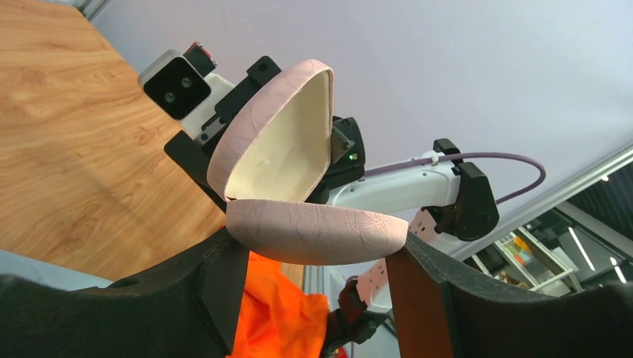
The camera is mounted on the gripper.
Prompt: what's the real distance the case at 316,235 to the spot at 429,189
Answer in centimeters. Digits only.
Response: 33.5

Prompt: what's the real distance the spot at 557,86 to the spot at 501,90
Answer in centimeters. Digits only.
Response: 12.8

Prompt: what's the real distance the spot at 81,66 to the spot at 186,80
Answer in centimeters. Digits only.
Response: 41.3

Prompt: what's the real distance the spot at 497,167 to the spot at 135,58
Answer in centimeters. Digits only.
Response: 89.2

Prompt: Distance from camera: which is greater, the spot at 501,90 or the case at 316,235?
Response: spot at 501,90

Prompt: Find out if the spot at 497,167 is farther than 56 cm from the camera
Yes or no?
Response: yes

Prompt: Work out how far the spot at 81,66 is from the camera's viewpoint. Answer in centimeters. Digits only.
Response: 52.7

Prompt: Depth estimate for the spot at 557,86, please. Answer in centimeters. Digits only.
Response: 73.2

